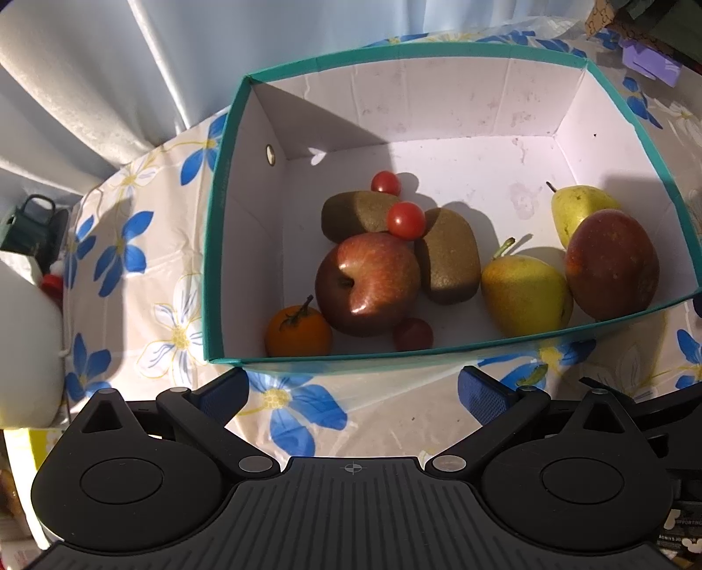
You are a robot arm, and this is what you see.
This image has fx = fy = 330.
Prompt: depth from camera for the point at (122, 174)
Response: 33.9 centimetres.

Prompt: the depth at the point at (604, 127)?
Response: 18.3 centimetres.

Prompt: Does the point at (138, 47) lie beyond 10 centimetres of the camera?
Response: Yes.

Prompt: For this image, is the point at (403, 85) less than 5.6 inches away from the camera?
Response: No.

